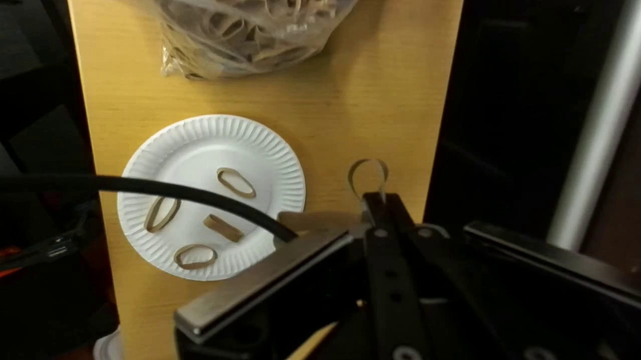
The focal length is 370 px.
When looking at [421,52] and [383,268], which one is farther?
[421,52]

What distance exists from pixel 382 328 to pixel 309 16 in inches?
10.39

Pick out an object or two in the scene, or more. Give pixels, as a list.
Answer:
- black cable (200, 194)

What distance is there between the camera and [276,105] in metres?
0.45

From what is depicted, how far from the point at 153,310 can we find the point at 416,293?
502 millimetres

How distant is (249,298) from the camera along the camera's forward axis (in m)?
0.09

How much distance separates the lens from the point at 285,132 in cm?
47.1

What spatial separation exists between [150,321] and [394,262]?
50.5 cm

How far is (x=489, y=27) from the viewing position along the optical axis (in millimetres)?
1392

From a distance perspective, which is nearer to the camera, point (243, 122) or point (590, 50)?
point (243, 122)

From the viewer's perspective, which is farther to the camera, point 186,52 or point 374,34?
point 374,34

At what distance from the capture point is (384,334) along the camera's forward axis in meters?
0.07

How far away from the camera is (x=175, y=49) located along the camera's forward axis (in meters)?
0.33

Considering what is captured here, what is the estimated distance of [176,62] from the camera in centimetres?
38.7

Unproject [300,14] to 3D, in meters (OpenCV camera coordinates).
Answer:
(-0.015, -0.127, 0.283)

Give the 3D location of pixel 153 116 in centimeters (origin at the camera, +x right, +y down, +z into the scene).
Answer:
(-18.7, -7.2, 41.1)

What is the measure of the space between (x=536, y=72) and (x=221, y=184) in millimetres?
1447

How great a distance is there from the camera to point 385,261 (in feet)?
0.34
